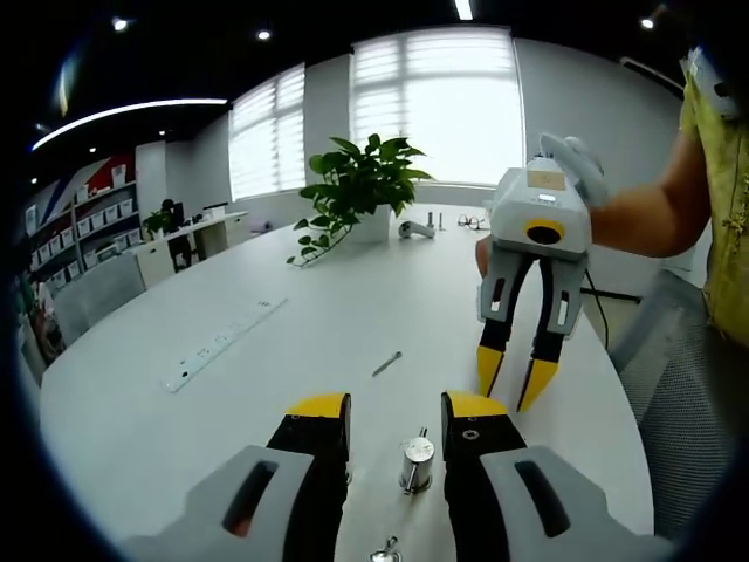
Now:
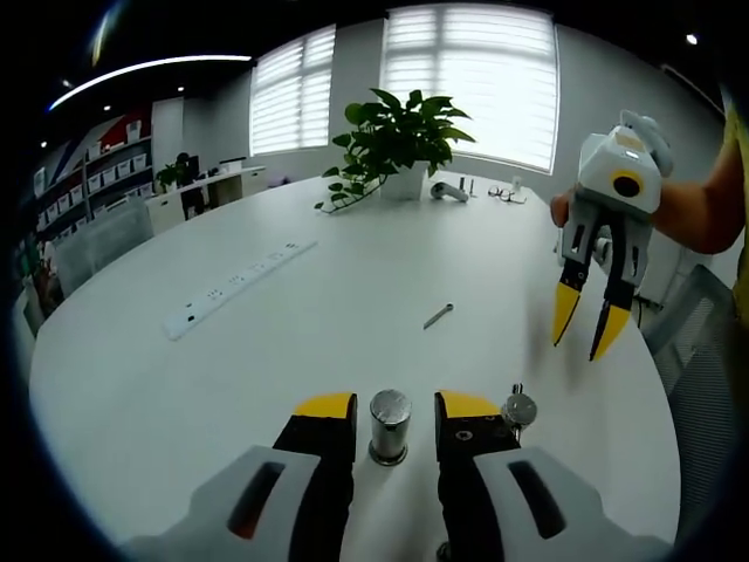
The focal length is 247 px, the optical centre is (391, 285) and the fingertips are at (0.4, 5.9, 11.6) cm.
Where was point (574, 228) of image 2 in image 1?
[492, 284]
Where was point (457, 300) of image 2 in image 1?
[414, 343]
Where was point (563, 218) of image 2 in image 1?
[484, 270]
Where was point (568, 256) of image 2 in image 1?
[487, 316]
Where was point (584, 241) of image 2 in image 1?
[505, 296]
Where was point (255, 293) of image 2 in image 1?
[239, 348]
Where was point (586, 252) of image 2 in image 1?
[508, 307]
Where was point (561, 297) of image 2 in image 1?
[482, 360]
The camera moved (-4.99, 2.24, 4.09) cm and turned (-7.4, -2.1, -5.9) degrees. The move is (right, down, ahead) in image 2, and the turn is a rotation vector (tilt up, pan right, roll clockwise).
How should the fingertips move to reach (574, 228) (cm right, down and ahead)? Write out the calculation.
In image 1: (492, 284)
Lens distortion: too large to triangulate
Depth by eye ≈ 16.0 cm
Right of the camera ≈ 15.1 cm
Down from the camera ≈ -4.7 cm
From the fingertips = (right, down, depth) - fingertips = (15.1, -4.7, 16.0) - (0.4, 5.9, 11.6) = (14.7, -10.6, 4.4) cm
Would closing now pinch that exact spot? no
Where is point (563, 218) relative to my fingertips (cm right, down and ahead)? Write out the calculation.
In image 1: (484, 270)
Lens distortion: too large to triangulate
Depth by eye ≈ 18.4 cm
Right of the camera ≈ 16.1 cm
Down from the camera ≈ -6.3 cm
From the fingertips = (right, down, depth) - fingertips = (16.1, -6.3, 18.4) - (0.4, 5.9, 11.6) = (15.7, -12.2, 6.8) cm
Would closing now pinch that exact spot? no
